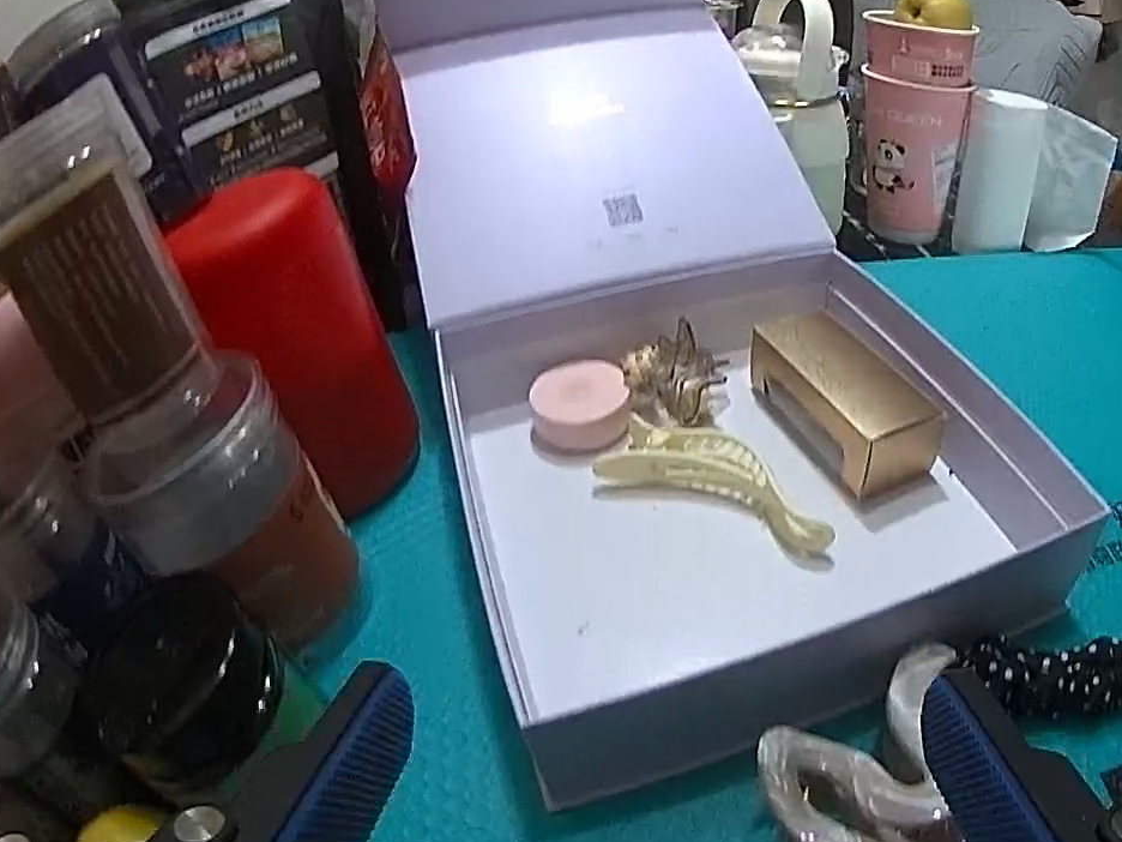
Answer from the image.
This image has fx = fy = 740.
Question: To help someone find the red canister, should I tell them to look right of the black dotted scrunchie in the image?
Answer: No

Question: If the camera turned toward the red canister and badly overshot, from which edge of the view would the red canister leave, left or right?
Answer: Right

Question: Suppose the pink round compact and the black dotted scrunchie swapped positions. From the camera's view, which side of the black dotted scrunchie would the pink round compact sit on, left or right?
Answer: Right

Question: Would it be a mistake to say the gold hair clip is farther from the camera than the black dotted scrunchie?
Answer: No

